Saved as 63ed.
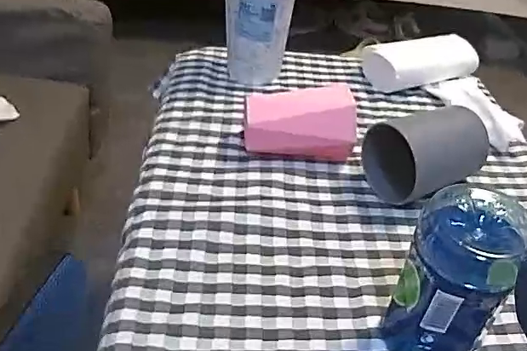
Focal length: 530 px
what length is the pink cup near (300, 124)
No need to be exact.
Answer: It measures roughly 10 cm.
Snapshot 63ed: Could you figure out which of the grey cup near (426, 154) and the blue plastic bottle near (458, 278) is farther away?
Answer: I think the grey cup.
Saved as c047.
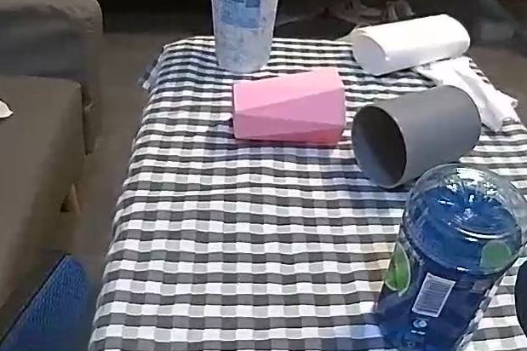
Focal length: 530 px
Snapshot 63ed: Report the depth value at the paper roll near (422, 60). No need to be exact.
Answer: Estimated at 61 cm.
